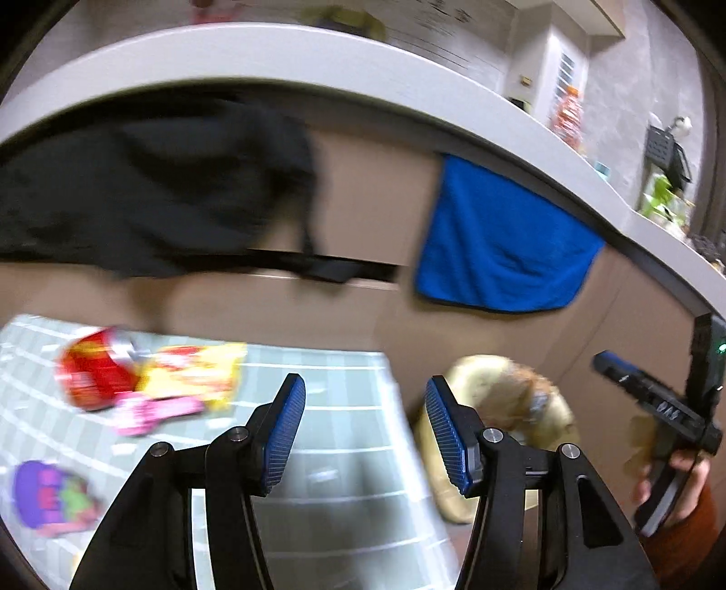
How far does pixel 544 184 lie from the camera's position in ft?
0.89

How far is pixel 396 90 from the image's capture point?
174 mm

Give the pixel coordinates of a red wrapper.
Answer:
[92,371]

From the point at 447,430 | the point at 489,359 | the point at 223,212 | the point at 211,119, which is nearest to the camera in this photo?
the point at 447,430

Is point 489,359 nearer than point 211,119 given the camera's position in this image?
No

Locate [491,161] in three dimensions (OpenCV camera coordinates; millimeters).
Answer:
(135, -154, 245)

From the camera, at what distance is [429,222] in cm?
27.3

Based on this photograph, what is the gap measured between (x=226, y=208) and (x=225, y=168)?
36mm

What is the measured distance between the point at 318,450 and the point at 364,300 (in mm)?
169

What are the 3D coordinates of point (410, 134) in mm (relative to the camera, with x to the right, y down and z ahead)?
(42, -158, 218)

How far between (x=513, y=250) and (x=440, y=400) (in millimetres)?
287

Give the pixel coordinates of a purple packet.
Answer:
(49,497)

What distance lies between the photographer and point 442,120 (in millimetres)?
194

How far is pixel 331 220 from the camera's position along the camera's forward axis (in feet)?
0.83

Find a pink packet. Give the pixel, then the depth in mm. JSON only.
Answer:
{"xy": [154, 410], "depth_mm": 189}

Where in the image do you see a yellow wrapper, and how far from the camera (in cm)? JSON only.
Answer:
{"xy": [195, 379], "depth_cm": 22.9}

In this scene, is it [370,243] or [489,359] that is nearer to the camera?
[370,243]

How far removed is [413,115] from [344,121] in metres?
0.06

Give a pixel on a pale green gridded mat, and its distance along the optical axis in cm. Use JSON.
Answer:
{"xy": [317, 454], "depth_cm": 22.8}

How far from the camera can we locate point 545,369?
0.51 metres

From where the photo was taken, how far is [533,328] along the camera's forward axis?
0.43 meters

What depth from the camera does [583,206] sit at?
294 millimetres
